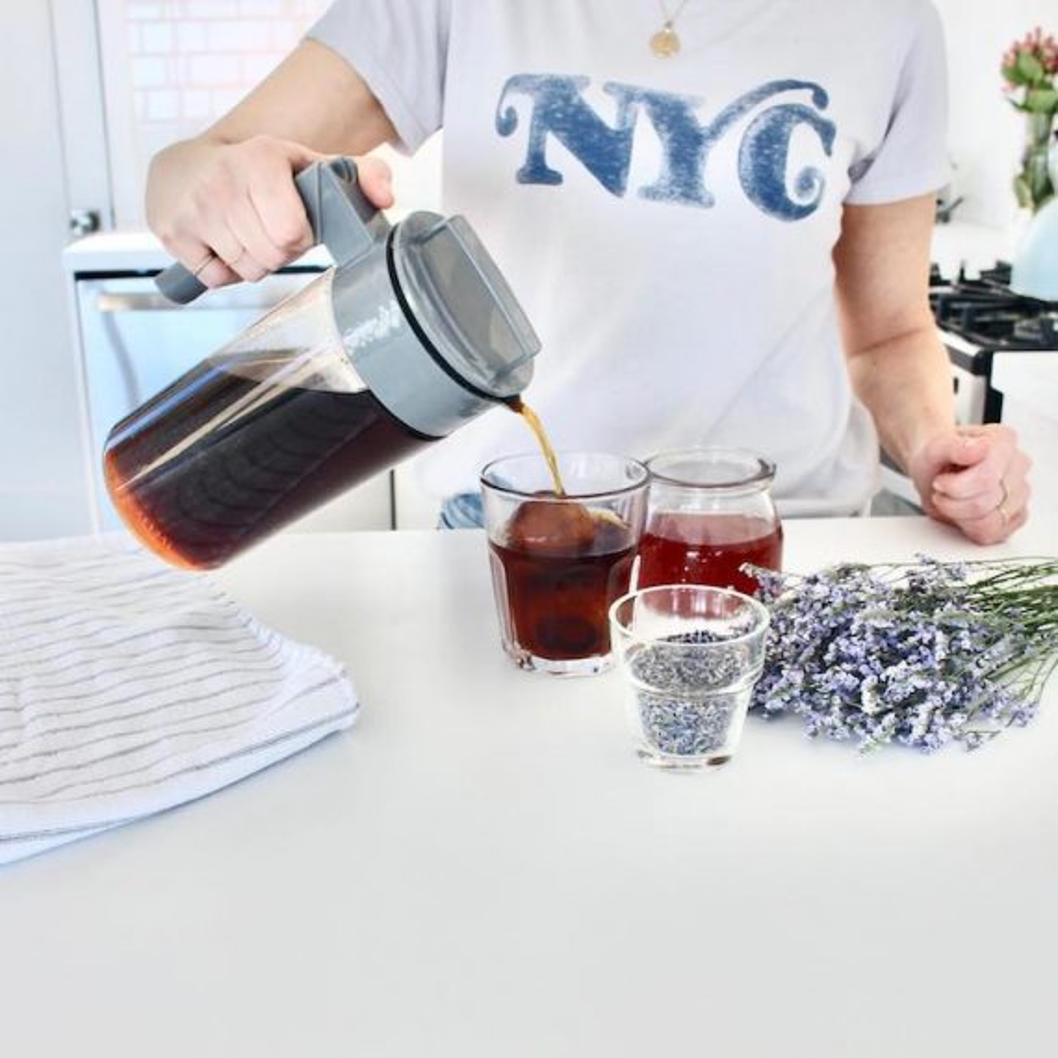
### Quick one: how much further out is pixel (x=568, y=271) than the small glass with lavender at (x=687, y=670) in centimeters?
approximately 37.3 centimetres

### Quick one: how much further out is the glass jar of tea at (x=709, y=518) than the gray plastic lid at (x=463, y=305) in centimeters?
approximately 17.3 centimetres

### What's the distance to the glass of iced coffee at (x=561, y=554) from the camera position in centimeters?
approximately 110.8 centimetres

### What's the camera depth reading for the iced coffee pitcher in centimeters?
approximately 102.5 centimetres

